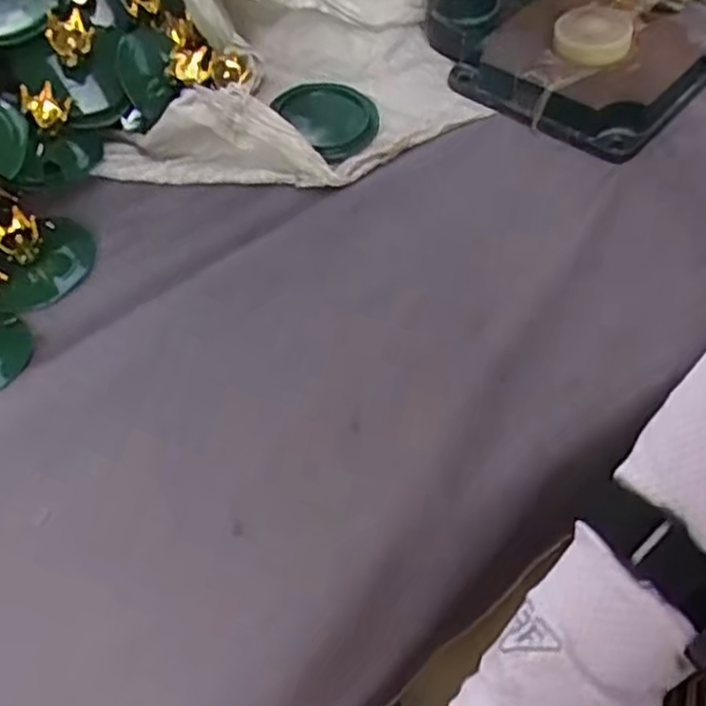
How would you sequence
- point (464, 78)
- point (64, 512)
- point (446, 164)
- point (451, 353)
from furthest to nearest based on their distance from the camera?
1. point (464, 78)
2. point (446, 164)
3. point (451, 353)
4. point (64, 512)

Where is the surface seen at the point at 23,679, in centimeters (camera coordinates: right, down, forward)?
(-14.2, 14.1, 31.0)

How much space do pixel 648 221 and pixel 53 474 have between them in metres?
0.356

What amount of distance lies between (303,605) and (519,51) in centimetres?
36.5

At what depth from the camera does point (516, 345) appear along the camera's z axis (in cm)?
38.9

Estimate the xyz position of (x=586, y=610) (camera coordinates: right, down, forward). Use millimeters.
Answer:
(88, 97, 268)

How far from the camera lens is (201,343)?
39.7 cm

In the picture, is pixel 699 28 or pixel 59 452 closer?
pixel 59 452

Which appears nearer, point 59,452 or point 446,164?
point 59,452

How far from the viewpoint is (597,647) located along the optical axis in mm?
266

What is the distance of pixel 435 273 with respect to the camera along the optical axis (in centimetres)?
42.4

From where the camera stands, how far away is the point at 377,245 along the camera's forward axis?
0.436 metres

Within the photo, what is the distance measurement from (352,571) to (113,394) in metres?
0.157

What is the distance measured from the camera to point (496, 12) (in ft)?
1.707

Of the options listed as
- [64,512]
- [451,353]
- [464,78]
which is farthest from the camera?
[464,78]

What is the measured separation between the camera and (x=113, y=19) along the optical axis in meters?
0.617

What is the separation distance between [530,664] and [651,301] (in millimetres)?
211

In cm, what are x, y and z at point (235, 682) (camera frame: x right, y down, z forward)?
(-5.2, 14.5, 31.6)

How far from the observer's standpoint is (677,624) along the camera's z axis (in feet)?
0.850

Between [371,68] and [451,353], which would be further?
[371,68]

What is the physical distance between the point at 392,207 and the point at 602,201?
0.417 feet

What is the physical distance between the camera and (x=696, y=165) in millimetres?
443

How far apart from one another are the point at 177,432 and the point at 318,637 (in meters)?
0.122
